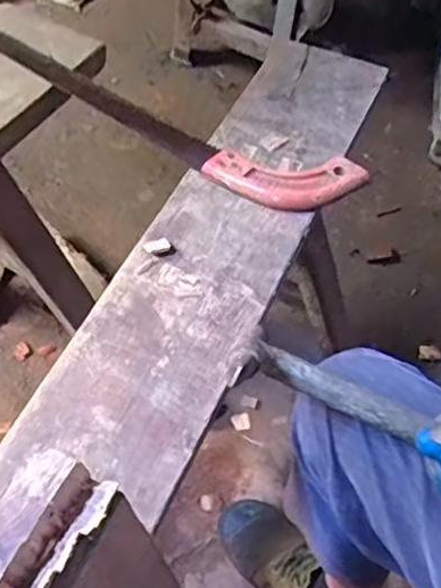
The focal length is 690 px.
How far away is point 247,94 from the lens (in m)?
0.773

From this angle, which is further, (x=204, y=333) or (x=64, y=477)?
(x=204, y=333)

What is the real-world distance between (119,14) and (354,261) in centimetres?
85.0

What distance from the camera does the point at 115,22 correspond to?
1.621m

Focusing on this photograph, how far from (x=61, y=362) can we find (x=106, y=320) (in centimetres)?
5.4

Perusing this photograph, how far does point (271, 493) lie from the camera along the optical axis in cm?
97.5

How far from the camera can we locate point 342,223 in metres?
1.335

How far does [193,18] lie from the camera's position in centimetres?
145.6

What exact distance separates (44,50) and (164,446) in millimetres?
505

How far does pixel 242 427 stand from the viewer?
103.4 cm

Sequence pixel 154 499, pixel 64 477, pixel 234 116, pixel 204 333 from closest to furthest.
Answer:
1. pixel 64 477
2. pixel 154 499
3. pixel 204 333
4. pixel 234 116

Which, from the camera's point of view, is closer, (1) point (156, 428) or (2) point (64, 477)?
(2) point (64, 477)

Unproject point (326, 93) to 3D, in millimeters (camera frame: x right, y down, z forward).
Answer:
(117, -220, 771)

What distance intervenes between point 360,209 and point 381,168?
105 mm

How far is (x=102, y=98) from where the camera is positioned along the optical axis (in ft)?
2.393

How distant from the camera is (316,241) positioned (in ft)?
2.537

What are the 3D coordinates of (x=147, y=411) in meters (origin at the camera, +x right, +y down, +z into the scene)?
(-0.057, 0.092, 0.535)

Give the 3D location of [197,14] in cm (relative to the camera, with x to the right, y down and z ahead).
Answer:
(-4.7, -57.2, 144.9)

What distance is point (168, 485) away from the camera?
0.500 m

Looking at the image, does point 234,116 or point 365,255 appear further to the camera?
point 365,255

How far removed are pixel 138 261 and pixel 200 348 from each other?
4.27 inches

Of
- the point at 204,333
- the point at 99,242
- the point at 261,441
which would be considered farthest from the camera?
the point at 99,242

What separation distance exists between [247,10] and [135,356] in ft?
3.837
